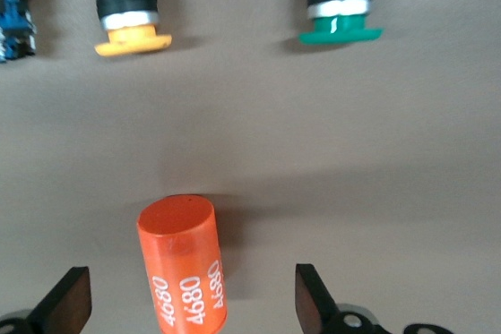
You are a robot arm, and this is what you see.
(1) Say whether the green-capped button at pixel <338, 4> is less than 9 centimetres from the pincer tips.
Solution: No.
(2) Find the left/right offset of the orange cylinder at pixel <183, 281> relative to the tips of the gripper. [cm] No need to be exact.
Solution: Roughly 1 centimetre to the left.
